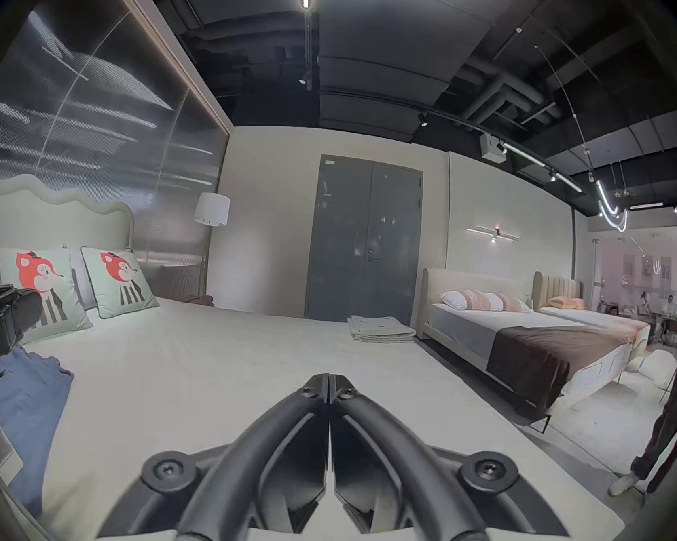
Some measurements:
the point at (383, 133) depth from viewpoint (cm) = 283
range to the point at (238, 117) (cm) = 277
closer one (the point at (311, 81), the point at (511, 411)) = point at (511, 411)
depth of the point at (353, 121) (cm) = 266
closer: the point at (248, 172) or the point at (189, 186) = point at (189, 186)
